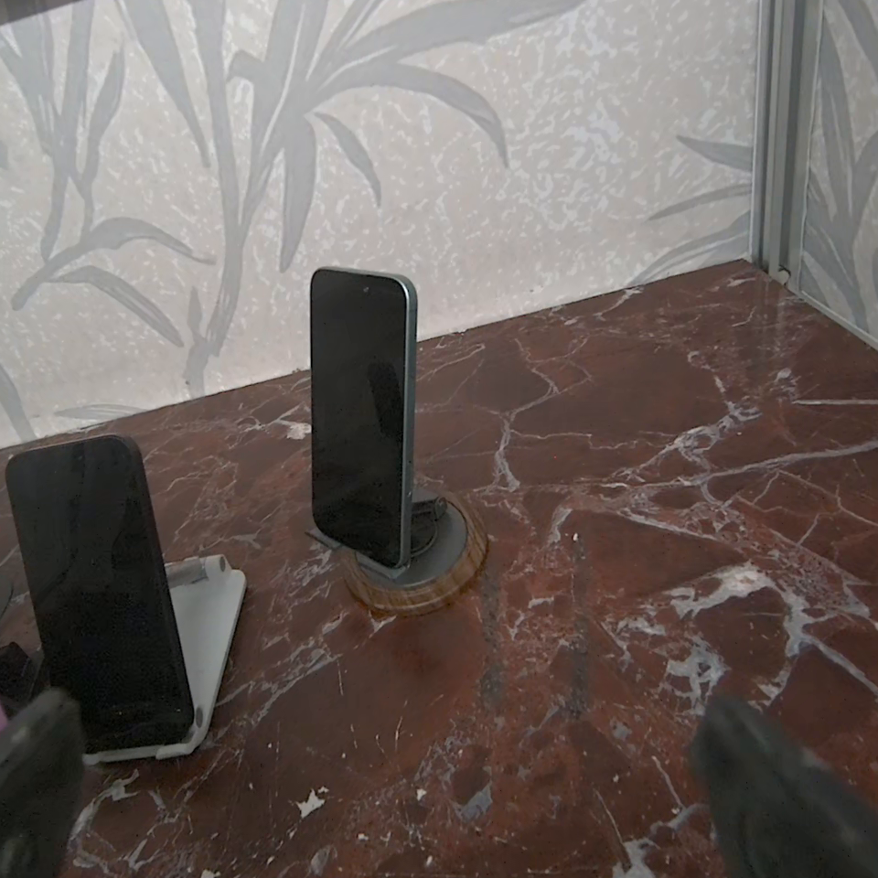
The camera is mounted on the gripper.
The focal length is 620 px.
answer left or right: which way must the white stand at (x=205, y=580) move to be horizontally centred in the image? right
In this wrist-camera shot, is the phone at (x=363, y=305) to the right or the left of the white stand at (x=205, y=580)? right
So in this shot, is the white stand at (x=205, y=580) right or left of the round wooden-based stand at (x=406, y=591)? left
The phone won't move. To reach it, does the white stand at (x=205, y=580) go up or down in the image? up
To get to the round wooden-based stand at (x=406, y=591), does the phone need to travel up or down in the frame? down
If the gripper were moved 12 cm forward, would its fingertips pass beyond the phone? no
